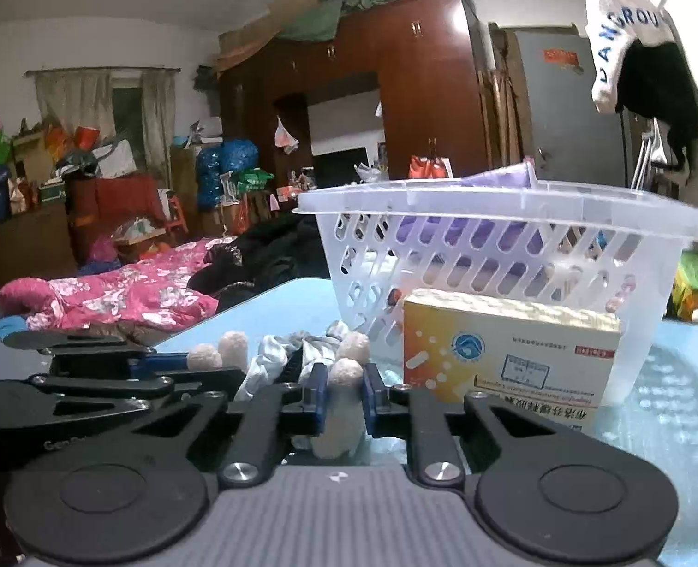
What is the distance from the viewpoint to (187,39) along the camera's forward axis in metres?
2.938

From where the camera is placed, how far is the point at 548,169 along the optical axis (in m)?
2.091

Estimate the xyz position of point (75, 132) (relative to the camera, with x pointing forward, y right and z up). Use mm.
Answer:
(2147, -2464, 1384)

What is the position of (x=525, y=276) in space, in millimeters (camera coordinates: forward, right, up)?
(170, 96, 4)

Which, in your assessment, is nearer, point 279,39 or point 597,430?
point 597,430

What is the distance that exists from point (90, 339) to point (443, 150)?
94.74 inches

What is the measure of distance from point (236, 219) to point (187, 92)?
1.798m

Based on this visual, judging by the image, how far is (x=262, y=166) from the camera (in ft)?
10.144

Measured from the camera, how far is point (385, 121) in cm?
237.0

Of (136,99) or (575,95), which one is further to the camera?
(136,99)

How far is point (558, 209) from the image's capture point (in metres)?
0.141

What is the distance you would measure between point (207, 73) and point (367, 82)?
6.611 ft

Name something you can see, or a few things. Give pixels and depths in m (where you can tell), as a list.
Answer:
- pink floral blanket [117, 294]: 1.111 m
- basket [486, 197]: 0.162 m
- plush toy [273, 354]
- yellow-and-white medicine box [510, 350]: 0.163 m

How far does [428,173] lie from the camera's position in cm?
227.2

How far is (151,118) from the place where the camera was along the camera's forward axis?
9.471 feet

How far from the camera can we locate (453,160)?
220.0 cm

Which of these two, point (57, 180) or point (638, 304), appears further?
point (57, 180)

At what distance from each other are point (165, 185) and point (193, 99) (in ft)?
3.484
